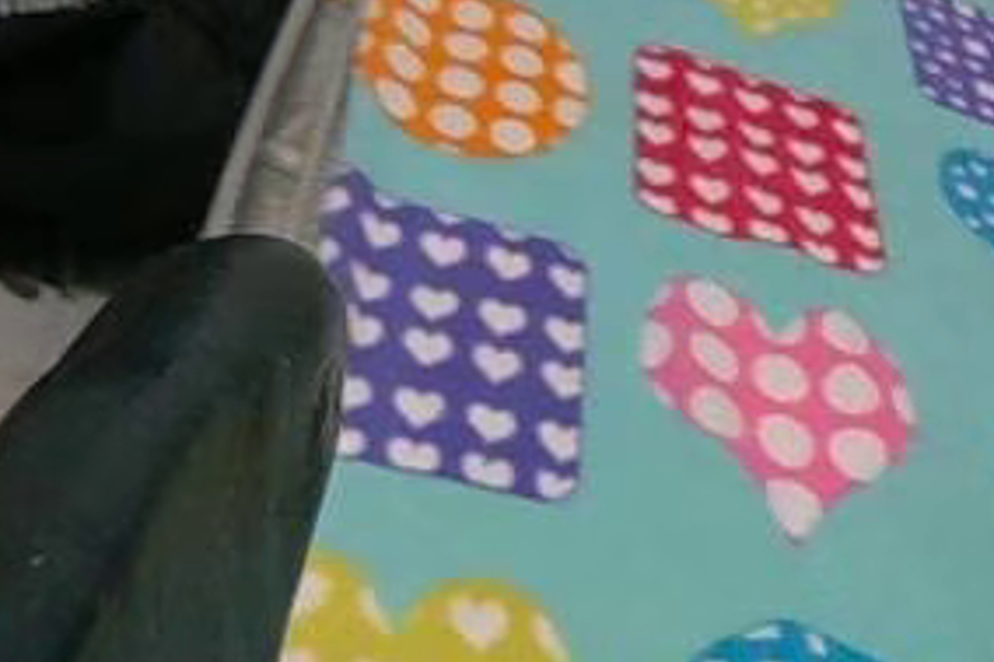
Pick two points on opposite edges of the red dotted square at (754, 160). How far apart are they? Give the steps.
Physical size ~ 13.1 cm
Edge pixels: (634, 120), (873, 200)
Size in the image = sqrt((873 - 634)**2 + (200 - 120)**2) = 252 px
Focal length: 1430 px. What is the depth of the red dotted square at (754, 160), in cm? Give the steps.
Distance from the camera = focal length * physical size / size in the image = 1430 * 13.1 / 252 = 74.3 cm
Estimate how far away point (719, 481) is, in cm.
55.9
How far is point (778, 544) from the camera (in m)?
0.546
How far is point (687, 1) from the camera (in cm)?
81.1
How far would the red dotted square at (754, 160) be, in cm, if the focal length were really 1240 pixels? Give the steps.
Distance from the camera = focal length * physical size / size in the image = 1240 * 13.1 / 252 = 64.5 cm
